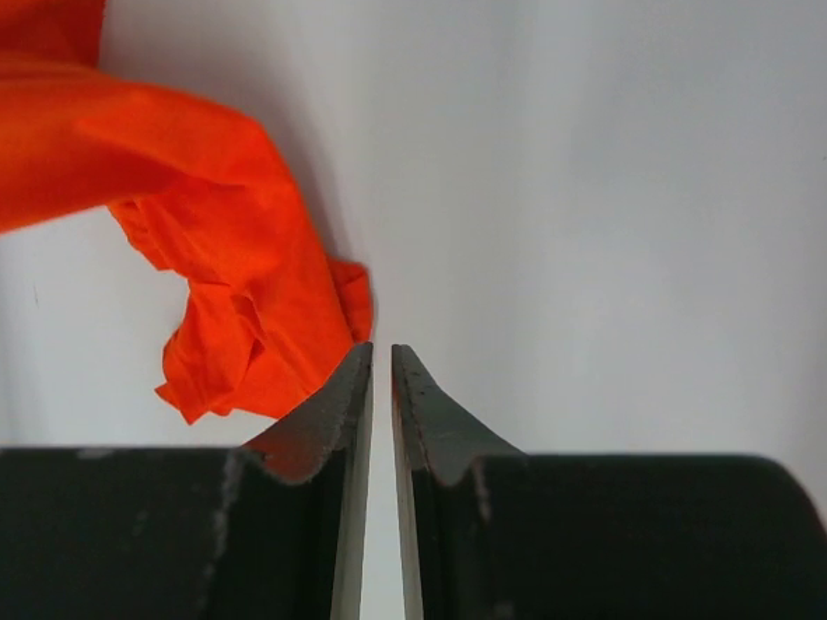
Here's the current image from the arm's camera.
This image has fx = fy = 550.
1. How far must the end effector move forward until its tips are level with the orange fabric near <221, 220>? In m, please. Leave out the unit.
0.194
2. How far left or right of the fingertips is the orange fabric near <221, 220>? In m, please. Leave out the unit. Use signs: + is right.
-0.112
